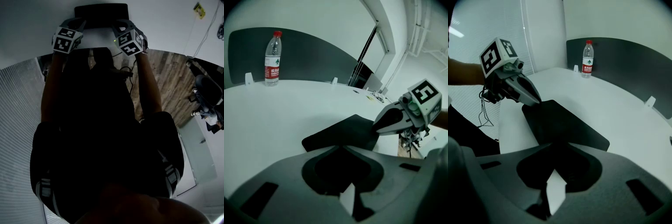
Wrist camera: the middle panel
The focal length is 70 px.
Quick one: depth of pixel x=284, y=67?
24.8 centimetres
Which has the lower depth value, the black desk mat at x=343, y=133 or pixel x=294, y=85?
the black desk mat at x=343, y=133
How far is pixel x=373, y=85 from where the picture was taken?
92.7 centimetres
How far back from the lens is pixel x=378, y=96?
84.9 centimetres
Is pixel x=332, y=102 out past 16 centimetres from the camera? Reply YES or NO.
YES
